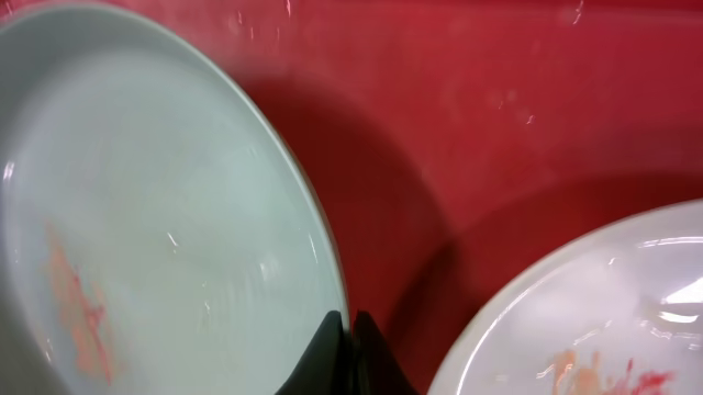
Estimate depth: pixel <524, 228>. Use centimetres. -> 12 centimetres from the camera.
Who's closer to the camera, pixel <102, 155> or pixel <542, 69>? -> I'd say pixel <542, 69>.
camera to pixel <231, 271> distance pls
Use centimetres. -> 13 centimetres.
